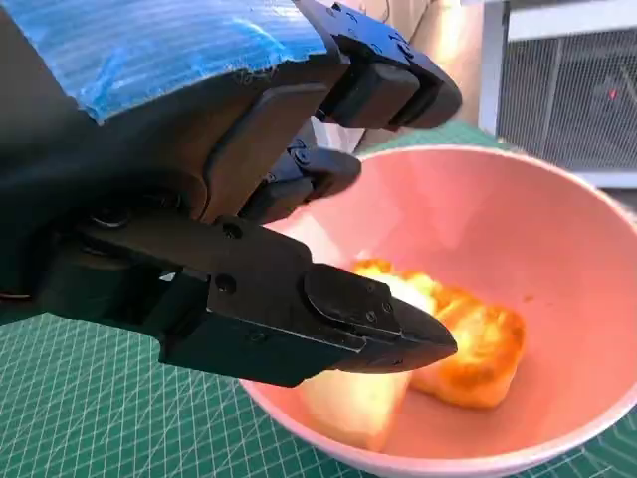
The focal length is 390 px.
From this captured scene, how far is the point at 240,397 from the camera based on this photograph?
0.829 feet

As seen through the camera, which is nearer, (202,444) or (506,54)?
(202,444)

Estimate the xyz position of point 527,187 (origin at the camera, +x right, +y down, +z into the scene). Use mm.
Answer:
(119, -30, 220)

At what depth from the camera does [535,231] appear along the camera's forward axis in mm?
220

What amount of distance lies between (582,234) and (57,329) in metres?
0.40

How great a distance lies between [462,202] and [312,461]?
17.9cm

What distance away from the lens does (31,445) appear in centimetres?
25.9

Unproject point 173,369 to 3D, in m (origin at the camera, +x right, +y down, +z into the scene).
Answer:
(-0.104, 0.093, 0.281)

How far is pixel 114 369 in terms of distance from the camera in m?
0.29

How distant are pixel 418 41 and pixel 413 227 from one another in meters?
2.25

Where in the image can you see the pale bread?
(358,403)

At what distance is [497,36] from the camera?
37.42 inches

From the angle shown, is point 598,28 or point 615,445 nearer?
point 615,445

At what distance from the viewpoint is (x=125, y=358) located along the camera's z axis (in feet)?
0.98

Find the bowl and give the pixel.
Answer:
(557,250)

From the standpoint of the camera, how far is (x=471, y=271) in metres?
0.25

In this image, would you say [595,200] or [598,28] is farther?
[598,28]

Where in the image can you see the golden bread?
(478, 349)

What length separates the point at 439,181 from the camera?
0.827ft

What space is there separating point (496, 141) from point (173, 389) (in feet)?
1.26
